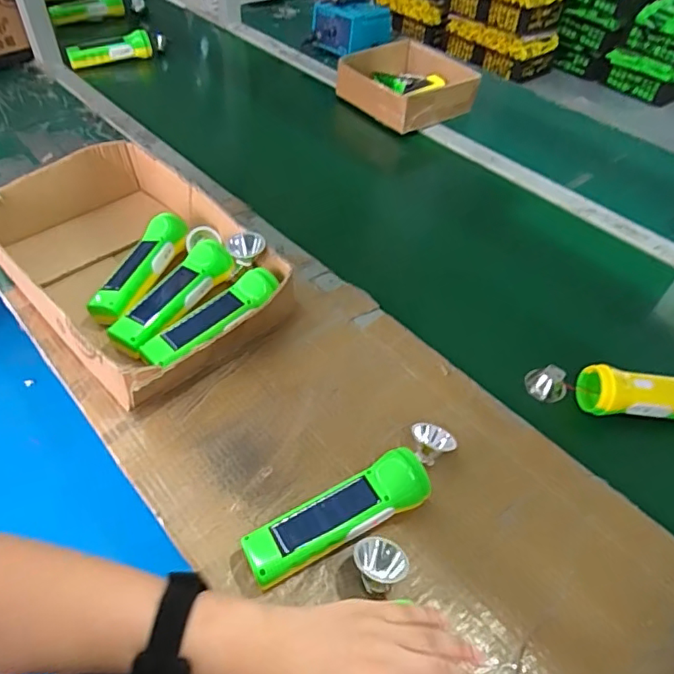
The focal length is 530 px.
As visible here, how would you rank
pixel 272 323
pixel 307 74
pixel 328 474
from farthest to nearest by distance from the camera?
pixel 307 74 → pixel 272 323 → pixel 328 474

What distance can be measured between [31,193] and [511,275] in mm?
745

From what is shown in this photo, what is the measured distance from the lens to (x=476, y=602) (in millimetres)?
436

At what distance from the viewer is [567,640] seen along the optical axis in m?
0.422

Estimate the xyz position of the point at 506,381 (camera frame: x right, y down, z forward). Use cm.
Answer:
(30.9, 8.2, 96.5)

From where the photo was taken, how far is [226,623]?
0.324 meters

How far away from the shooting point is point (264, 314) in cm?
62.0

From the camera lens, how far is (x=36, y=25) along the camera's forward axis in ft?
3.310

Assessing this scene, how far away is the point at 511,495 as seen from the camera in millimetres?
502

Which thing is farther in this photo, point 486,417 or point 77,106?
point 77,106

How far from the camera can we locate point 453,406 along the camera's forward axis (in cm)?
56.4

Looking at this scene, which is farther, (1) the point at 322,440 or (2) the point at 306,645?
(1) the point at 322,440

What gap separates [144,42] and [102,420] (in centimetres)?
89.4

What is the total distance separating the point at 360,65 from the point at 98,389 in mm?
828

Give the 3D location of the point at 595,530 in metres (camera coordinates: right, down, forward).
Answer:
(0.234, 0.176, 0.480)

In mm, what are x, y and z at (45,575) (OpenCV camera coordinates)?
(-180, 148, 327)

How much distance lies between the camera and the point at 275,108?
1326 mm

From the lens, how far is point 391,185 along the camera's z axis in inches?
39.70

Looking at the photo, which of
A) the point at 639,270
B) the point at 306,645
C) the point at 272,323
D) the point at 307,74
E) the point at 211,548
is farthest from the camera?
the point at 307,74

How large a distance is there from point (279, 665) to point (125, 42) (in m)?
1.143

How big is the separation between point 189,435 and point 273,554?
15.5 cm

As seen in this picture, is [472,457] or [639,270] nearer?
[472,457]

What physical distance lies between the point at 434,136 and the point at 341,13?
384 millimetres
